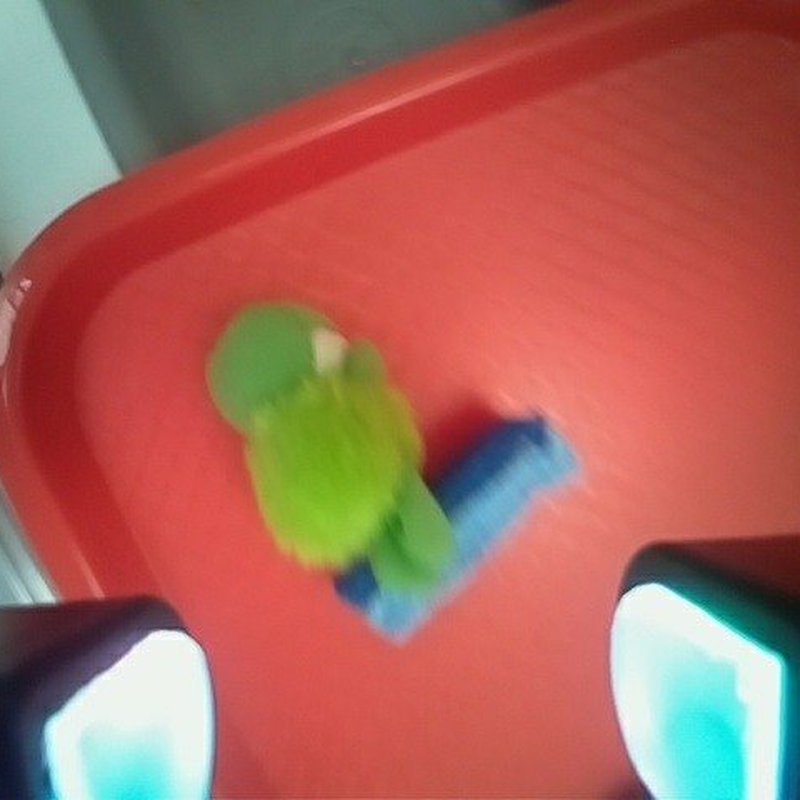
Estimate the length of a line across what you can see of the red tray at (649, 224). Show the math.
True size ≈ 19.7 cm
Edge pixels: (370, 76), (609, 686)
Size in the image = √((609 − 370)² + (686 − 76)²) = 655 px
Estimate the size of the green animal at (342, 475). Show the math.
True size ≈ 7.0 cm
Edge pixels: (269, 305), (391, 587)
Size in the image = √((391 − 269)² + (587 − 305)²) = 307 px
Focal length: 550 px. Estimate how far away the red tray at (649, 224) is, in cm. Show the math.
Distance = focal length × true size / size in the image = 550 × 19.7 / 655 = 16.5 cm
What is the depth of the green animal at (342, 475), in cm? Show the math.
Distance = focal length × true size / size in the image = 550 × 7.0 / 307 = 12.5 cm
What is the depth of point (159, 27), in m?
0.148
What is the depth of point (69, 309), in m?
0.139
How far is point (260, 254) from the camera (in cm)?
15.0
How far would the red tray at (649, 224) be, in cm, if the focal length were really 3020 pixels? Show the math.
Distance = focal length × true size / size in the image = 3020 × 19.7 / 655 = 90.8 cm
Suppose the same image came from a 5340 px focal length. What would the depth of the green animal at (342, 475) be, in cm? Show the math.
Distance = focal length × true size / size in the image = 5340 × 7.0 / 307 = 121.8 cm
